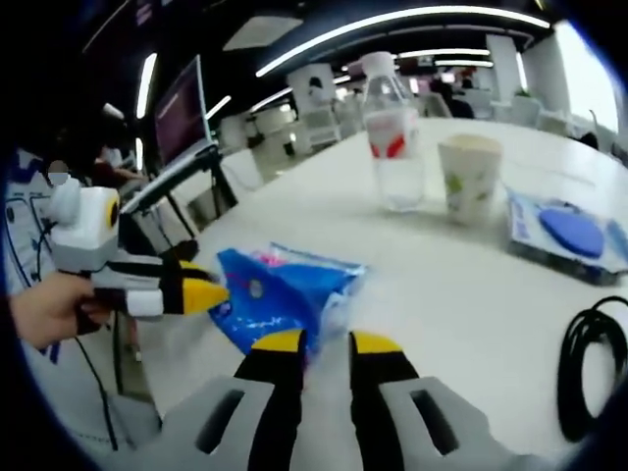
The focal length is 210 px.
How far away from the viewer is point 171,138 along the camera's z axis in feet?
1.414

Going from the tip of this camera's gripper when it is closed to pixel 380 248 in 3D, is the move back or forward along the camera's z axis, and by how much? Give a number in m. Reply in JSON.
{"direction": "forward", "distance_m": 0.060}

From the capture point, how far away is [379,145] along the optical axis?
0.188m

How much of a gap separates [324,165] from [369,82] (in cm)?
30.9

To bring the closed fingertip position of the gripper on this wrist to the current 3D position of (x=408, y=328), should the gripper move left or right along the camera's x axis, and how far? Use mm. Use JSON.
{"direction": "right", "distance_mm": 44}

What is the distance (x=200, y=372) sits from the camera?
0.408 ft

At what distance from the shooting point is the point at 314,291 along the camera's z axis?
0.133m

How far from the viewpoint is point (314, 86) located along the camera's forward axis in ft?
8.888

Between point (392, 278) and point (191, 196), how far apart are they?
180.5cm

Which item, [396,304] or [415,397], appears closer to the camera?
[415,397]

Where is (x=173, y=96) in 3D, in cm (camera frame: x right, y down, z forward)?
(-41.5, -39.3, 35.4)

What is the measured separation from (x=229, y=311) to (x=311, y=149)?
2.969 m

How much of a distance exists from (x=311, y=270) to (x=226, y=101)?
6.042 meters

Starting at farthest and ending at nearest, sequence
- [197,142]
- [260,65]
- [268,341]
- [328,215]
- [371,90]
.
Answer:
[260,65], [197,142], [328,215], [371,90], [268,341]

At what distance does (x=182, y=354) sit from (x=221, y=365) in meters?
0.056

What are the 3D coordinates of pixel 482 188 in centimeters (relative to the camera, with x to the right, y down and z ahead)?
(14.0, -4.5, 14.1)

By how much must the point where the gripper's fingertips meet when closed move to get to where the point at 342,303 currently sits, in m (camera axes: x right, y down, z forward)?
(0.002, -0.010, 0.015)

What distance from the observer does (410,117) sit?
163mm

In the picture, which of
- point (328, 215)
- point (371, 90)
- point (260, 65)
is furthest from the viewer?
point (260, 65)

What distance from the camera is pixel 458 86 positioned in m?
3.114

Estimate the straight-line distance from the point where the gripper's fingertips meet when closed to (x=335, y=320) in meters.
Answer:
0.010

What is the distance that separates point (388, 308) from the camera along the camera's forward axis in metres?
0.136

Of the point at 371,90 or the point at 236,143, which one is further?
the point at 236,143

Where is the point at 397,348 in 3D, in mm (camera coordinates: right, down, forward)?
(36, 54, 88)

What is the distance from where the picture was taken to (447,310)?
0.117m

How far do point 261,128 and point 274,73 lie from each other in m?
1.604

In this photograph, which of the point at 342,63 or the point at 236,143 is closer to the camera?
the point at 342,63
